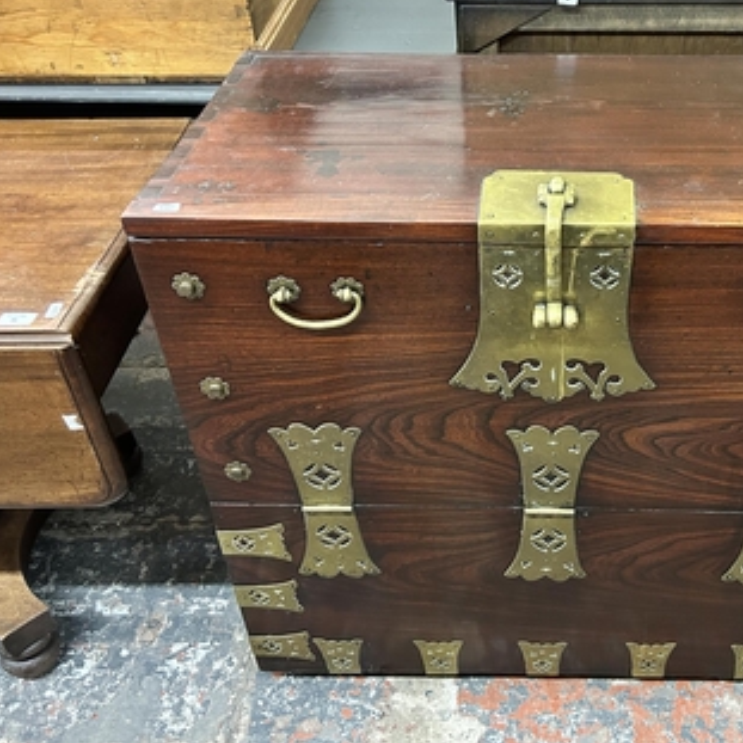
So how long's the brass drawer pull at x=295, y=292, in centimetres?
9.6 centimetres
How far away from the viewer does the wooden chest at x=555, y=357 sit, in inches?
52.8 inches
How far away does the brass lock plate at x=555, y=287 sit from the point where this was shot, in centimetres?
128.0 centimetres
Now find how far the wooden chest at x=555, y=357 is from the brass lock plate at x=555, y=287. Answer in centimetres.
9.5 centimetres
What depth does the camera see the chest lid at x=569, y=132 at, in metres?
1.413 metres
